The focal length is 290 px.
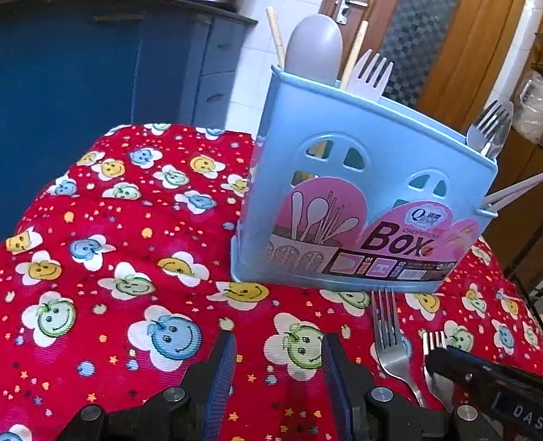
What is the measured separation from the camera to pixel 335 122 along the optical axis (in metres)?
0.128

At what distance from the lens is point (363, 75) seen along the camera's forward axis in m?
0.165

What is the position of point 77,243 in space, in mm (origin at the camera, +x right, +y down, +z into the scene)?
(-149, 11, 185)

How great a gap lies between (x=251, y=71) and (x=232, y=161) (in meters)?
1.133

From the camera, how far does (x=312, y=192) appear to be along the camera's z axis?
0.491ft

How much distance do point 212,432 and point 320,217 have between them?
0.121m

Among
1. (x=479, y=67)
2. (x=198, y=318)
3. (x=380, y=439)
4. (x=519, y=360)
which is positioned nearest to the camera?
(x=380, y=439)

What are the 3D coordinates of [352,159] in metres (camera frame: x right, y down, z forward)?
(0.040, -0.031, 0.139)

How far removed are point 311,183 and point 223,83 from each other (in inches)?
47.62

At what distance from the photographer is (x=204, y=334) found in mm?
140

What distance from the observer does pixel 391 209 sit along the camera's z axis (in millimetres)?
154

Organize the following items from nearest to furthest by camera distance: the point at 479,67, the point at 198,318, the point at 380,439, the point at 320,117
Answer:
the point at 380,439
the point at 320,117
the point at 198,318
the point at 479,67

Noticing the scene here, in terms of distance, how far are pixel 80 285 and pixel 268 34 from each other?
4.414 ft

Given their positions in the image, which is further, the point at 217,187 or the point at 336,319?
the point at 217,187

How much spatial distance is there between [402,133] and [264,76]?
1.311 m

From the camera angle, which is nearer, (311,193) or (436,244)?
(311,193)

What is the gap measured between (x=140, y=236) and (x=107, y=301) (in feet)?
0.249

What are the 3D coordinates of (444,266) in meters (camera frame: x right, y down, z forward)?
(0.140, 0.033, 0.201)

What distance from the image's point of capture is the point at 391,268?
0.622 feet

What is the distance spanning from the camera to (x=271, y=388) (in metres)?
0.133

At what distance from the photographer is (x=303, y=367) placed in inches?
5.63

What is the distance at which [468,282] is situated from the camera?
25.7 centimetres
